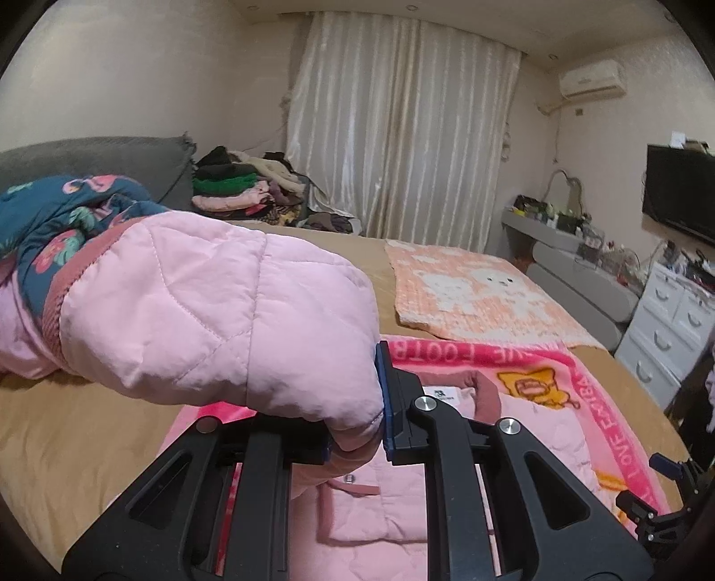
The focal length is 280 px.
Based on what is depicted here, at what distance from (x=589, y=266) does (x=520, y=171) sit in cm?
145.7

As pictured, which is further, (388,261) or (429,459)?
(388,261)

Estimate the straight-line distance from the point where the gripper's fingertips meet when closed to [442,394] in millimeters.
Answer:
411

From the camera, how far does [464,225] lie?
2.61 m

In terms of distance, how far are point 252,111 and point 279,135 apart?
0.44 metres

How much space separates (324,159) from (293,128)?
0.43m

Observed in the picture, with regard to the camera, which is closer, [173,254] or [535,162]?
[173,254]

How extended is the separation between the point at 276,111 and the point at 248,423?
2.92 m

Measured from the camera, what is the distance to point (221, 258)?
8.2cm

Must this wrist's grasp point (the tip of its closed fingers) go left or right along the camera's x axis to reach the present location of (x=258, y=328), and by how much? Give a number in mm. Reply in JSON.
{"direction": "left", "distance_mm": 26}

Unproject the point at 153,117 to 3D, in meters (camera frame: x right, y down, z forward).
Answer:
(-1.386, -1.138, 1.218)

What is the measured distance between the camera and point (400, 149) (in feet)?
7.54

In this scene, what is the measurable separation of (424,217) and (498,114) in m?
1.38

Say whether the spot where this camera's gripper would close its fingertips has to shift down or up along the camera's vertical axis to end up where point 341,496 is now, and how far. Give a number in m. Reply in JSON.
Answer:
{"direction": "down", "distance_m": 0.217}

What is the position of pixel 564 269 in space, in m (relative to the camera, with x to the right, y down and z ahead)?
(1.515, -0.113, 1.600)

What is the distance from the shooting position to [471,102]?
2.09 m

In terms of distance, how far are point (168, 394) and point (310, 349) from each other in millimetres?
42

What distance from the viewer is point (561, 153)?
78.49 inches

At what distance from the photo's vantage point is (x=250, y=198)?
1.70 metres

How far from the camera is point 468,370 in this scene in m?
0.52

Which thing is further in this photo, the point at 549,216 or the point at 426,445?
the point at 549,216

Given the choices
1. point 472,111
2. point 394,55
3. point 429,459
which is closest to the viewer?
point 429,459

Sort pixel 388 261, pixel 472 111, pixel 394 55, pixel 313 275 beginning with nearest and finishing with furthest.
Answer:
pixel 313 275 < pixel 388 261 < pixel 394 55 < pixel 472 111

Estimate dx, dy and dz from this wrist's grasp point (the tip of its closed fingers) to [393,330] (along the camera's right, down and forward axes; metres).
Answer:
(0.098, 0.087, 0.597)

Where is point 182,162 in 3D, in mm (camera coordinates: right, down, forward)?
(-1185, -826, 1459)

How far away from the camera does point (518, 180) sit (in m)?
2.43

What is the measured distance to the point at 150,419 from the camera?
0.34m
